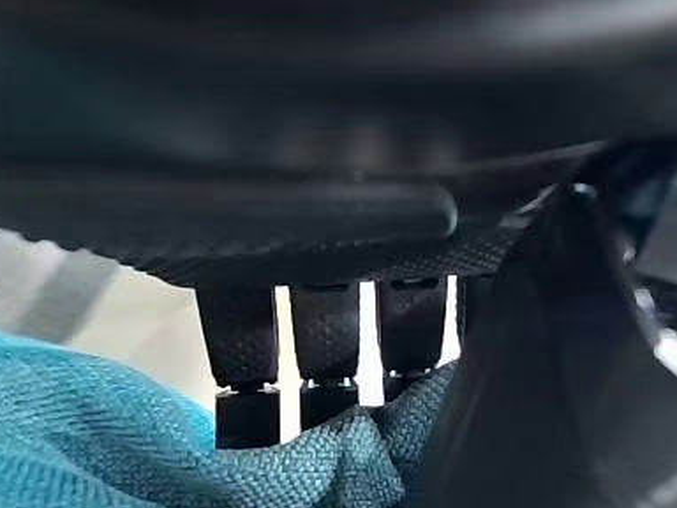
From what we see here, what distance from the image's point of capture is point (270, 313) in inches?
4.81

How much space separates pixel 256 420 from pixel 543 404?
85 mm

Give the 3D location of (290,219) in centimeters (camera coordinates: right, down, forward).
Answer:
(-0.6, -0.4, 6.9)

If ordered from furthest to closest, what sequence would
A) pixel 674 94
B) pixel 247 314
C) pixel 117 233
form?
1. pixel 247 314
2. pixel 117 233
3. pixel 674 94

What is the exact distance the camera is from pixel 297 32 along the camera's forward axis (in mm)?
49

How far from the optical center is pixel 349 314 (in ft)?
0.396

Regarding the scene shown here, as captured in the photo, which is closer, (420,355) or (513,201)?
(513,201)

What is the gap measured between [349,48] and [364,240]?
0.102 feet

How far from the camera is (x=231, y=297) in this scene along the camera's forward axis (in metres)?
0.117

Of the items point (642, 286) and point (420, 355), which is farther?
point (420, 355)

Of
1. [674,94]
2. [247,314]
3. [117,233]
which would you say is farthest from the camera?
[247,314]

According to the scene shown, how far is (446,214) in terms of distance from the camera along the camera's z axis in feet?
0.225

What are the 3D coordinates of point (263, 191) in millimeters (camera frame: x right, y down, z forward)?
(-9, -7, 65)

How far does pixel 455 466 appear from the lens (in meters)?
0.065

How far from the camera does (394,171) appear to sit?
0.204ft

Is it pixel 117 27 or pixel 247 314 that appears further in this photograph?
pixel 247 314

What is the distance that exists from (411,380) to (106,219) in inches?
3.55

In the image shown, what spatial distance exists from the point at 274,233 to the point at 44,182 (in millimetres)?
27

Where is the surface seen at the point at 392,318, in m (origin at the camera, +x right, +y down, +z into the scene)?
(0.013, 0.015, 0.124)

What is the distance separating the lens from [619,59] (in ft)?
0.153

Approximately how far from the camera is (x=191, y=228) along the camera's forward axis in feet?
0.230

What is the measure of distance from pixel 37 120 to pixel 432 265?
0.059 meters
